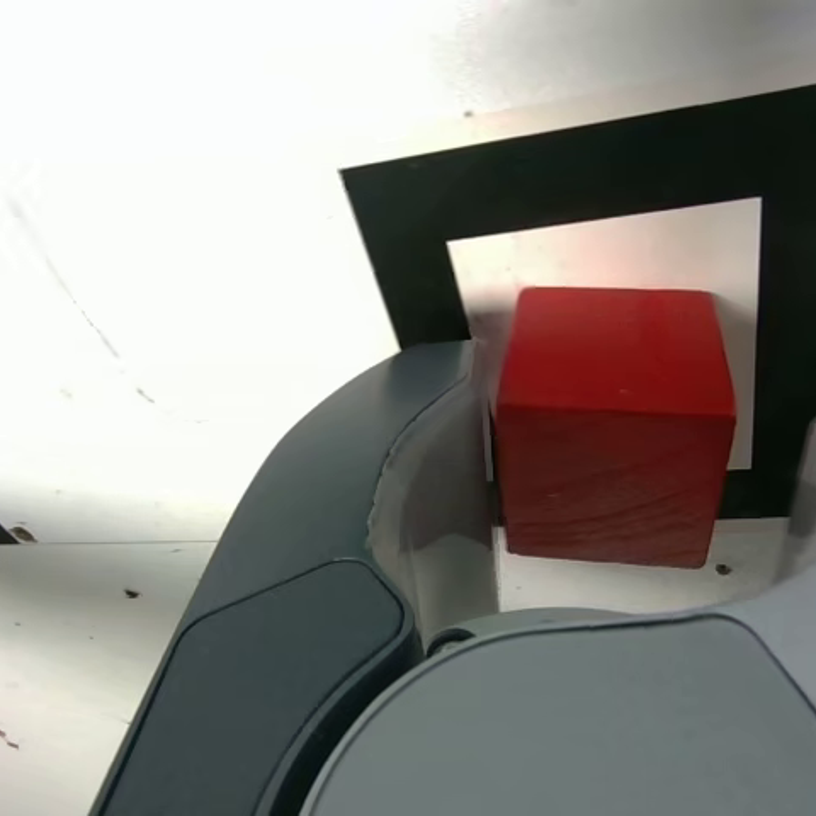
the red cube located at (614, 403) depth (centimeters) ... 11.1
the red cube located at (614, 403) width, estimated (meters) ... 0.039
